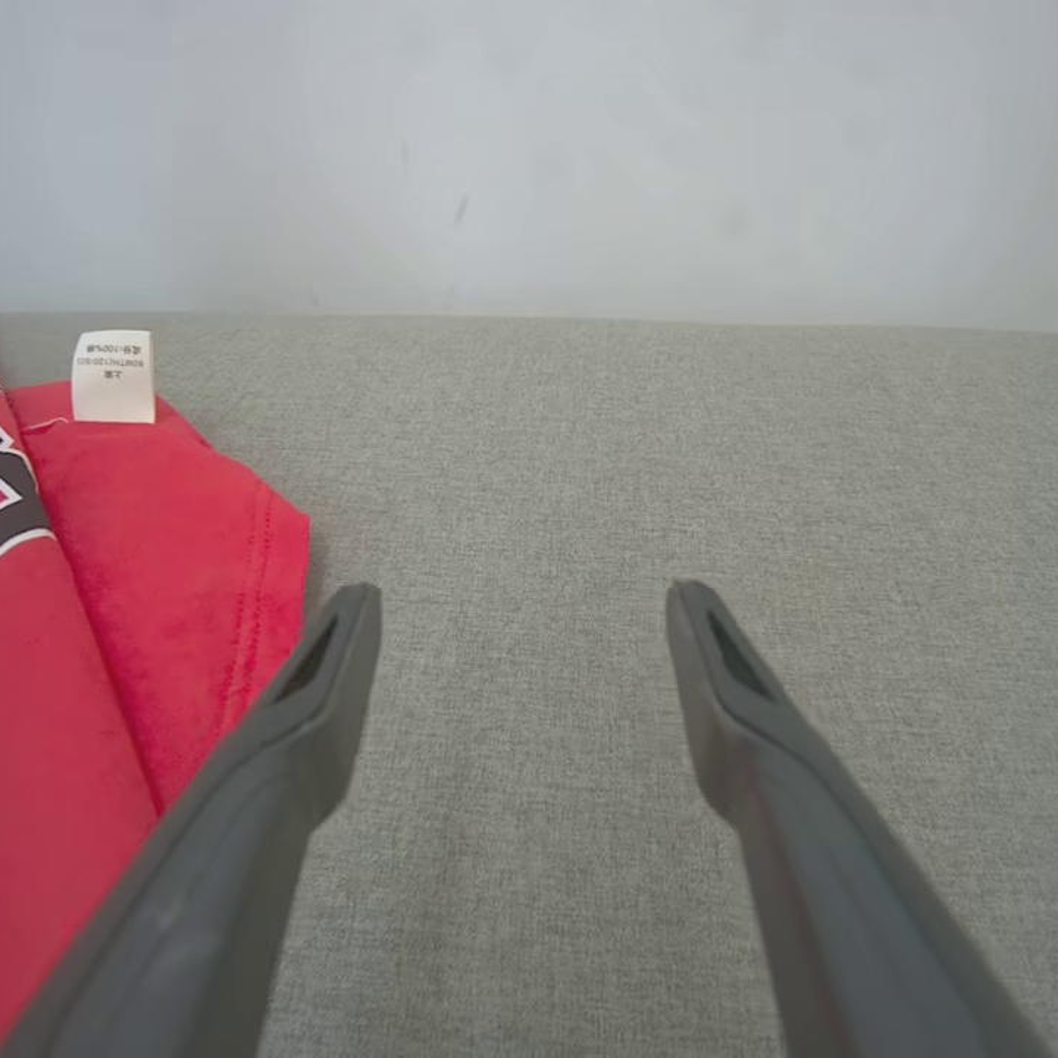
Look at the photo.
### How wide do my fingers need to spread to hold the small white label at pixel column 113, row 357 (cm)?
Something like 2.5 cm.

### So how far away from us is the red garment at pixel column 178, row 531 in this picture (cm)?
It's roughly 20.9 cm from the lens.

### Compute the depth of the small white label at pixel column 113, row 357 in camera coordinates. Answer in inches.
Roughly 9.0 in.

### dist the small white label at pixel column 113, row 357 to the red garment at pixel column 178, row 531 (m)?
Around 0.069 m, point to point.

